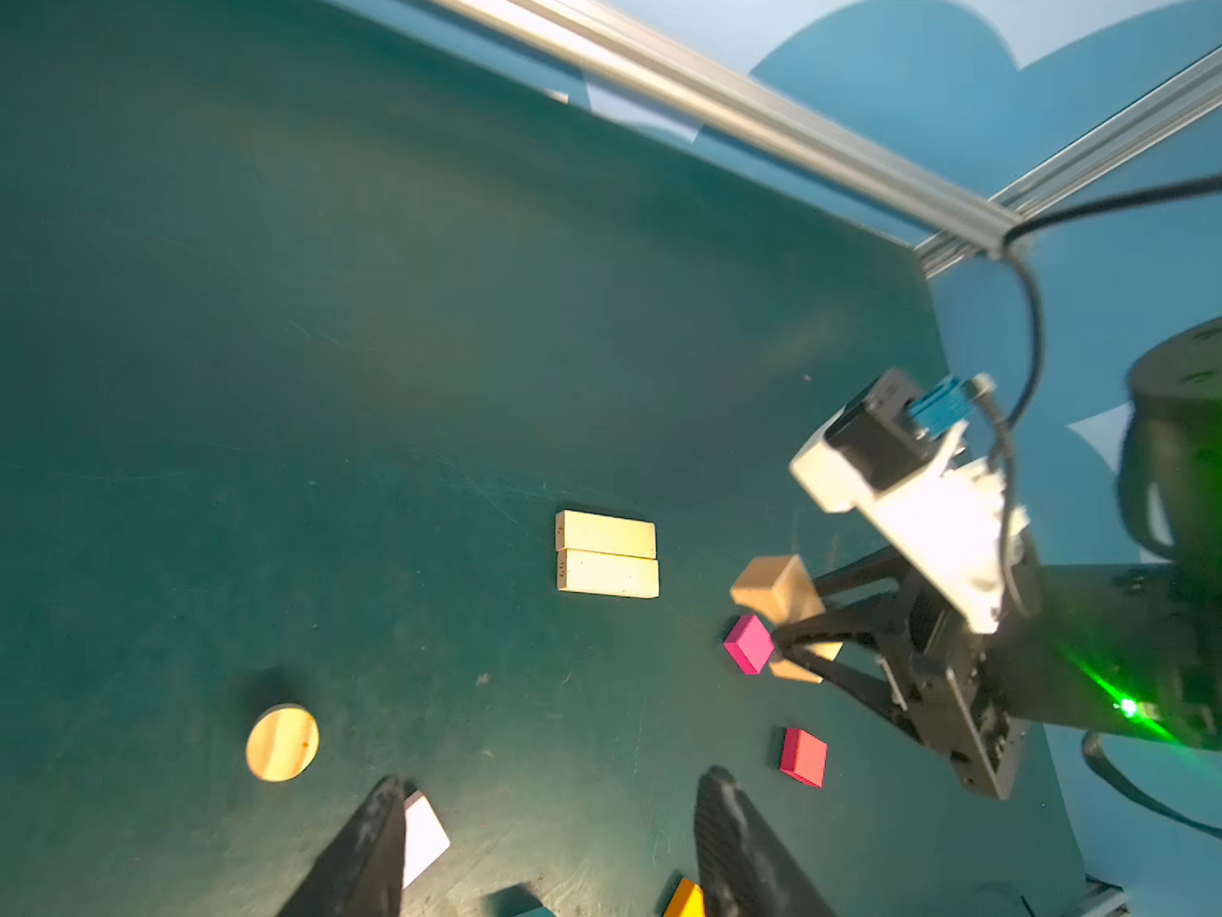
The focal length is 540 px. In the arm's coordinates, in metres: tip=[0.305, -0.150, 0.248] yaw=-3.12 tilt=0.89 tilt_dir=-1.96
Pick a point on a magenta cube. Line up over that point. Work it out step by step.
Magenta cube: pixel (747, 645)
Going straight down, the gripper lands at: (355, 723)
Gap right in the picture ≈ 0.275 m
Gap up in the picture ≈ 0.043 m
Picture right, in the arm's axes = (cos(yaw), sin(yaw)) = (cos(-3.12), sin(-3.12)) = (-1.000, -0.022)
Picture up, in the arm's axes = (-sin(yaw), cos(yaw)) = (0.022, -1.000)
Move = gap right * picture right + gap up * picture up = 0.275 * (-1.000, -0.022) + 0.043 * (0.022, -1.000) = (-0.274, -0.049) m
Target = tip + move = (0.305, -0.150) + (-0.274, -0.049) = (0.031, -0.199) m
Distance to move = sqrt((-0.274)^2 + (-0.049)^2) = 0.278 m
Lined up before the move (within 0.02 m)? 0.278 >= 0.02, so no
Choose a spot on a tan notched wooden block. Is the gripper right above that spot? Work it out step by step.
Tan notched wooden block: pixel (586, 531)
Going straight down, the gripper lands at: (355, 723)
Gap right in the picture ≈ 0.137 m
Gap up in the picture ≈ 0.110 m
Picture right, in the arm's axes = (cos(yaw), sin(yaw)) = (cos(-3.12), sin(-3.12)) = (-1.000, -0.022)
Picture up, in the arm's axes = (-sin(yaw), cos(yaw)) = (0.022, -1.000)
Move = gap right * picture right + gap up * picture up = 0.137 * (-1.000, -0.022) + 0.110 * (0.022, -1.000) = (-0.135, -0.113) m
Target = tip + move = (0.305, -0.150) + (-0.135, -0.113) = (0.170, -0.263) m
Distance to move = sqrt((-0.135)^2 + (-0.113)^2) = 0.176 m
Lined up (within 0.02 m)? 0.176 >= 0.02, so no
